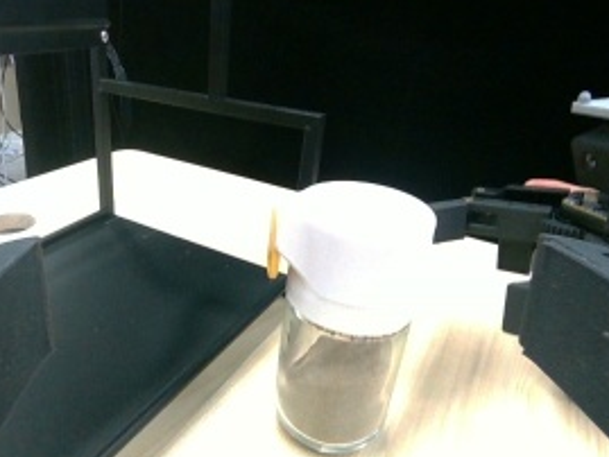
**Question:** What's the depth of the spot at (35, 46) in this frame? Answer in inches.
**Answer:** 12.2

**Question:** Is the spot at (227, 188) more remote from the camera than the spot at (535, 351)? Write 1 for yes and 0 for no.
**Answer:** 1

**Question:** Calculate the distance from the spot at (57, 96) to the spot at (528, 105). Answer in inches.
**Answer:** 48.5

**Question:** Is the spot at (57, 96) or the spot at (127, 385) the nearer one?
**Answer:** spot at (127, 385)

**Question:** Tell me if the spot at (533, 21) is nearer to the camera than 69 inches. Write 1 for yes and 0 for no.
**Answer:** 1

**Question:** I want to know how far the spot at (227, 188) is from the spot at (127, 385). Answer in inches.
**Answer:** 13.3

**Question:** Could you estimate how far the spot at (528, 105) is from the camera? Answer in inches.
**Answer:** 35.3

